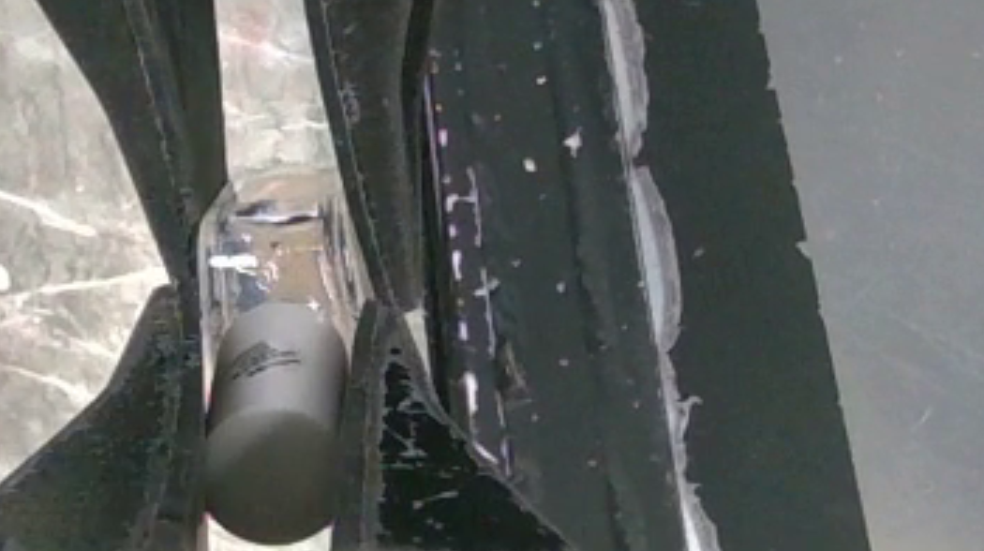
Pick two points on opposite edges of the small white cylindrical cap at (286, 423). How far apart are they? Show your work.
Real size ≈ 1.2 cm
Edge pixels: (208, 417), (337, 428)
Size in the image = √((337 - 208)² + (428 - 417)²) = 129 px
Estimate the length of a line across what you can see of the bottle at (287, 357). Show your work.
Real size ≈ 1.4 cm
Edge pixels: (203, 357), (344, 357)
Size in the image = 344 - 203 = 141 px
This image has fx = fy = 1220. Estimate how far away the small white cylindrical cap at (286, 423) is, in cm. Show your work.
Distance from the camera = focal length · real size / size in the image = 1220 · 1.2 / 129 = 11.3 cm
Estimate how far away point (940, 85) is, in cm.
41.2
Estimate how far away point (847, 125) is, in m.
0.406
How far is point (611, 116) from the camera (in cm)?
40.5
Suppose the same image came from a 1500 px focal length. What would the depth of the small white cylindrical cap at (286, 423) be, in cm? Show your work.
Distance from the camera = focal length · real size / size in the image = 1500 · 1.2 / 129 = 14.0 cm
